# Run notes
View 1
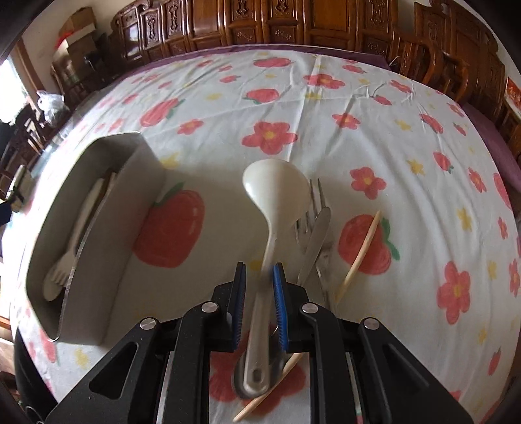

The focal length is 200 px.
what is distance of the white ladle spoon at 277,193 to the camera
Approximately 0.127 meters
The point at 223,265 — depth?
Approximately 0.142 meters
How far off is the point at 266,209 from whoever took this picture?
Approximately 0.125 meters
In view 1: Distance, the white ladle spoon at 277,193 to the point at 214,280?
Approximately 0.076 meters
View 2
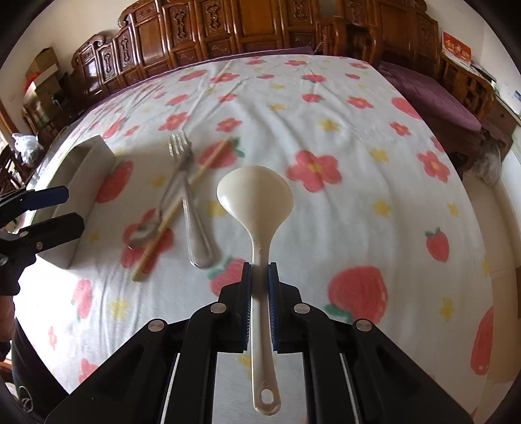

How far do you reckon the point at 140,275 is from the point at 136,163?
Approximately 0.170 meters
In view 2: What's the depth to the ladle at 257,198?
Approximately 0.123 meters
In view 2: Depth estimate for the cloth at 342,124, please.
Approximately 0.224 meters
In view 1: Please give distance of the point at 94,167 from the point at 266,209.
Approximately 0.231 meters
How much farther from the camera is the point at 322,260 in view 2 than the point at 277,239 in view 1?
0.021 meters
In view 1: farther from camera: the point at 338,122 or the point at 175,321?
The point at 338,122
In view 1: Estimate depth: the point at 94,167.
Approximately 0.186 meters
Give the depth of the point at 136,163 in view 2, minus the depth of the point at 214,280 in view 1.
0.103 meters
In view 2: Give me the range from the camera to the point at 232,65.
Approximately 0.409 meters
